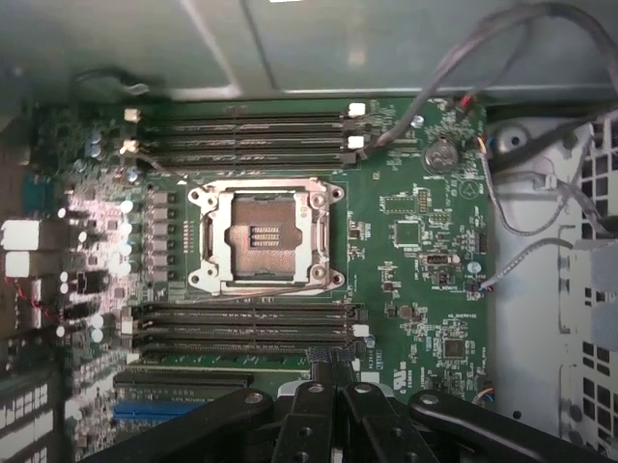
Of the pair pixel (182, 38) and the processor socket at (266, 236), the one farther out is the processor socket at (266, 236).
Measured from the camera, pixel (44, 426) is 25 cm away.
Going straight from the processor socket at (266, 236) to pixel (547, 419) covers 22 cm.
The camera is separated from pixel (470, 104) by 23 cm.
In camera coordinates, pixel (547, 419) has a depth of 25 cm.
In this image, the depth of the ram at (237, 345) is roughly 25 cm.
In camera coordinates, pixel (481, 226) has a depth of 24 cm.
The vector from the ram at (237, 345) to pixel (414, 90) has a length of 20 cm.
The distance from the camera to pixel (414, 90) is 24 cm.
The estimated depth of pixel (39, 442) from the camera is 24 cm.
